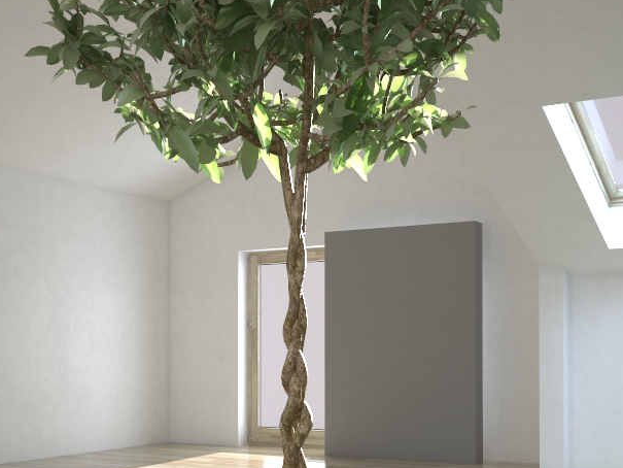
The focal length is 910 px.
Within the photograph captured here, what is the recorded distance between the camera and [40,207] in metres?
9.10

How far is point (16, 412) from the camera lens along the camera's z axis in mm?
8601

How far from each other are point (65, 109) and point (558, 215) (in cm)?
434

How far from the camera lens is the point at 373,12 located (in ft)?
5.22

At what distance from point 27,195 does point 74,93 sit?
4.74 ft

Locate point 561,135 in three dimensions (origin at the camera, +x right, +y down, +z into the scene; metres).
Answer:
(1.59, -0.62, 5.87)

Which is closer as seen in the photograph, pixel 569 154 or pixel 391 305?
pixel 569 154

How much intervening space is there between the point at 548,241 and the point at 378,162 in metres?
2.79

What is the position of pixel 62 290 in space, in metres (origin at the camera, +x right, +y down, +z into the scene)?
(-2.49, 0.57, 9.23)

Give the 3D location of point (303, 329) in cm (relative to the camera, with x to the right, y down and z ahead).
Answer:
(-1, 16, 154)

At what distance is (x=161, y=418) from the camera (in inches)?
407

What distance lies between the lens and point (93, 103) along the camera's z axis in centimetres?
826

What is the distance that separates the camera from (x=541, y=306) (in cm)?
733

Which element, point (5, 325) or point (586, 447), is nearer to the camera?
point (586, 447)

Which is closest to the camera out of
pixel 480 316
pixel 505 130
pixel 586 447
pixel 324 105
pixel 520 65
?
pixel 324 105

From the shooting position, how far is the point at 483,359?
8577mm

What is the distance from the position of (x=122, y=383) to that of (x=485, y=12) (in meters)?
8.87

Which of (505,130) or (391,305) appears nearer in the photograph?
(505,130)

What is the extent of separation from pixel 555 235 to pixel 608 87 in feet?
6.04

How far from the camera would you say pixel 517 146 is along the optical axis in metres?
5.94

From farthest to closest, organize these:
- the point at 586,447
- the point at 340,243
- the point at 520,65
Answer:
the point at 340,243, the point at 586,447, the point at 520,65

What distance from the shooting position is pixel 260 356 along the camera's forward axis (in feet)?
33.3

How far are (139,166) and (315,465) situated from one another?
365 cm
